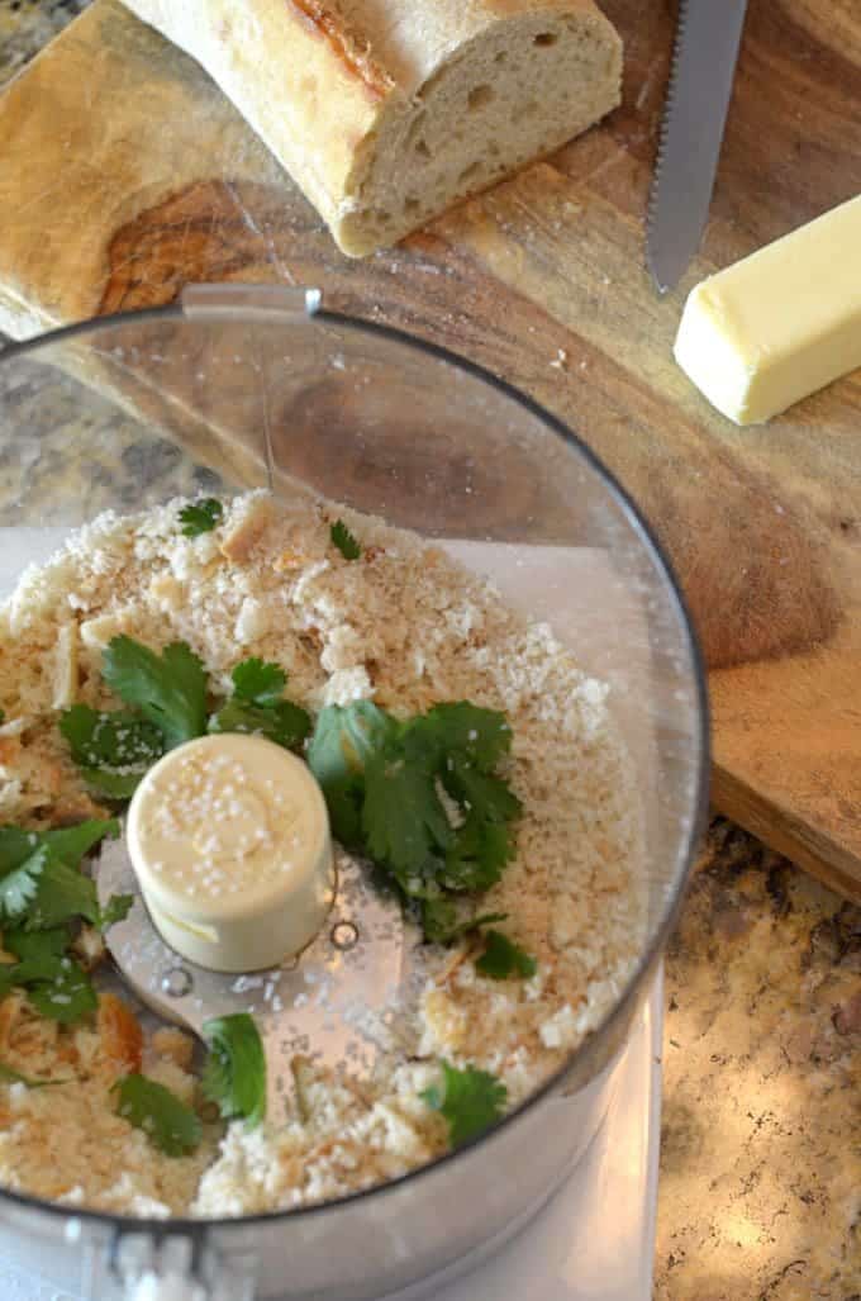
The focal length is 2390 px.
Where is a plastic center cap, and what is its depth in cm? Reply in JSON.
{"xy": [232, 851], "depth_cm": 56.6}
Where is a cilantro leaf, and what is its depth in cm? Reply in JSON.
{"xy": [347, 761], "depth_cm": 59.8}
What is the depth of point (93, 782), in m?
0.61
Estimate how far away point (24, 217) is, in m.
0.77
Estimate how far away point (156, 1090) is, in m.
0.57
